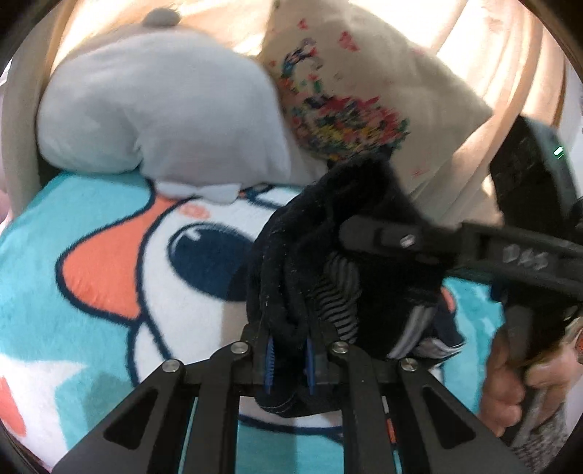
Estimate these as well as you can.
**Question:** Could you figure out which of pixel (334, 160) and pixel (117, 178) is farther away?
**Answer:** pixel (334, 160)

**Question:** Of pixel (335, 221) and pixel (251, 338), is the latter farther from the camera? True or false?
**Answer:** false

**Question:** Is pixel (457, 116) less than 54 centimetres from the camera? True or false?
**Answer:** true

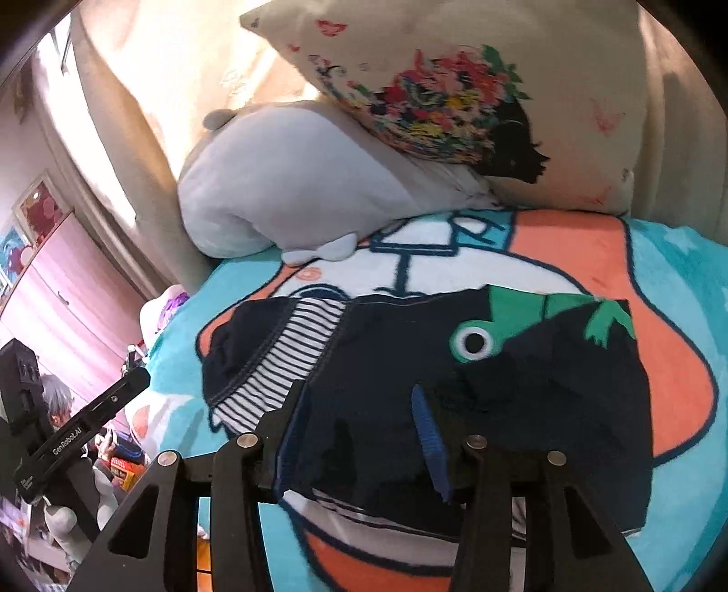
**Question:** Could you figure out which of pixel (179, 271) and pixel (346, 236) is farther away?
**Answer:** pixel (179, 271)

**Question:** Of pixel (200, 478) and pixel (244, 108), is the latter farther from the camera? True or false?
**Answer:** true

**Question:** Is pixel (413, 230) less than 13 centimetres from the camera? True or false?
**Answer:** false

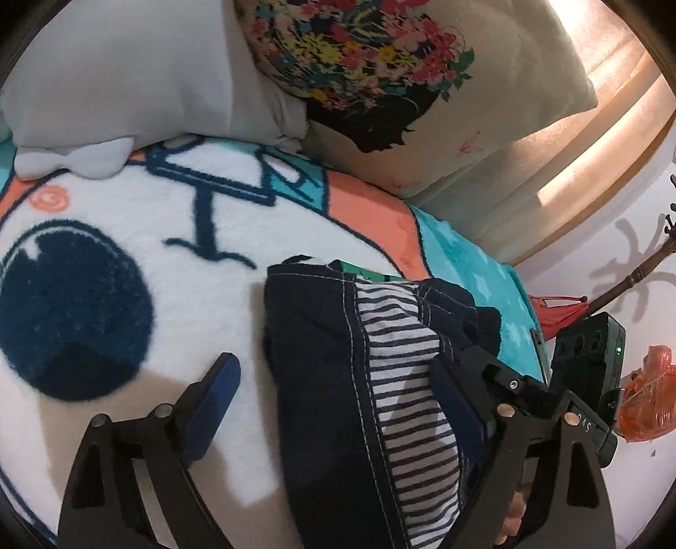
**Question:** Could you figure out which of pixel (469, 176) and pixel (162, 139) is farther away?
**Answer:** pixel (469, 176)

**Question:** Of pixel (470, 86) and pixel (498, 466), is the latter farther from the camera? True or false?
**Answer:** false

**Question:** Is pixel (235, 133) less than 7 centimetres from the camera? True or false?
**Answer:** false

